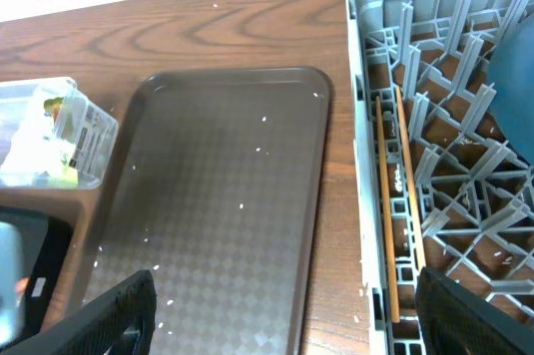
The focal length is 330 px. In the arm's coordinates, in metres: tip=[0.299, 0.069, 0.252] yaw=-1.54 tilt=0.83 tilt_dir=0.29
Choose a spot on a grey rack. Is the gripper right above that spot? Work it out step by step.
Grey rack: at (516, 234)
Going straight down, the gripper lands at: (355, 300)
Gap right in the picture ≈ 0.154 m
Gap up in the picture ≈ 0.059 m
Picture right, in the arm's axes = (cos(yaw), sin(yaw)) = (cos(-1.54), sin(-1.54)) = (0.031, -1.000)
Picture up, in the arm's axes = (-sin(yaw), cos(yaw)) = (1.000, 0.031)
Move = gap right × picture right + gap up × picture up = 0.154 × (0.031, -1.000) + 0.059 × (1.000, 0.031) = (0.064, -0.152) m
New position = tip + move = (0.299, 0.069) + (0.064, -0.152) = (0.363, -0.083) m
Length of the move = √(0.064² + (-0.152)²) = 0.165 m
Lined up (within 0.02 m)? 0.165 ≥ 0.02, so no
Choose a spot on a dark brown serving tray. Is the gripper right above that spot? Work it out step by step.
Dark brown serving tray: at (206, 212)
Going straight down, the gripper lands at: (355, 300)
Gap right in the picture ≈ -0.176 m
Gap up in the picture ≈ 0.101 m
Picture right, in the arm's axes = (cos(yaw), sin(yaw)) = (cos(-1.54), sin(-1.54)) = (0.031, -1.000)
Picture up, in the arm's axes = (-sin(yaw), cos(yaw)) = (1.000, 0.031)
Move = gap right × picture right + gap up × picture up = -0.176 × (0.031, -1.000) + 0.101 × (1.000, 0.031) = (0.096, 0.179) m
New position = tip + move = (0.299, 0.069) + (0.096, 0.179) = (0.395, 0.248) m
Length of the move = √(0.096² + 0.179²) = 0.203 m
Lined up (within 0.02 m)? 0.203 ≥ 0.02, so no
